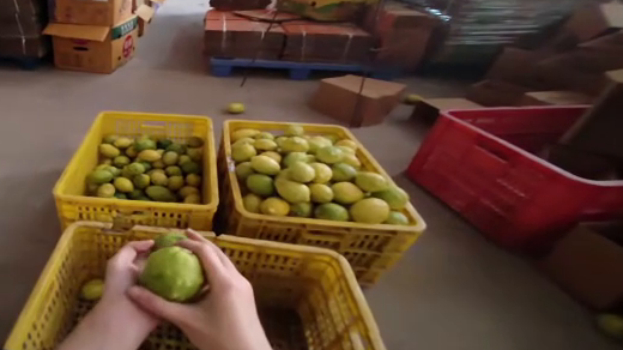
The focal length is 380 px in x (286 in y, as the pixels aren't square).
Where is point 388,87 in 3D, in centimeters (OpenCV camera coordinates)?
(31.7, -50.9, 191.2)

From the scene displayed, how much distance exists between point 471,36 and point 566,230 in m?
1.738

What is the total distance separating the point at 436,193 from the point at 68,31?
1.827 meters

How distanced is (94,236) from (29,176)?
0.638 metres

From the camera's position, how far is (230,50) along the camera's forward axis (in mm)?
1972

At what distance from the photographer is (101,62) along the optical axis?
173.2cm

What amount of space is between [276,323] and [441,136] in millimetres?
935

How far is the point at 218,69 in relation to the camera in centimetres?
196.6

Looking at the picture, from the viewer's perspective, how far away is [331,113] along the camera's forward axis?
1.940 meters

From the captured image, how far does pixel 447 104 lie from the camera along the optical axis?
2.111 metres

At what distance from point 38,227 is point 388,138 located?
67.29 inches

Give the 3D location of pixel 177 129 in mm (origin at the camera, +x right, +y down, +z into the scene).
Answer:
(-376, -172, 1126)

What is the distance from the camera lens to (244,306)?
0.352 m

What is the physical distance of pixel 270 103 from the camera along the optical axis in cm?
204.4

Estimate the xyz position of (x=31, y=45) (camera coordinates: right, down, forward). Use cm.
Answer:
(-134.9, -86.6, 151.7)

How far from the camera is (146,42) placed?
2.430 m

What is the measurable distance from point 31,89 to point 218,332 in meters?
1.891

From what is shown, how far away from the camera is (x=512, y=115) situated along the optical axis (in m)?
1.689
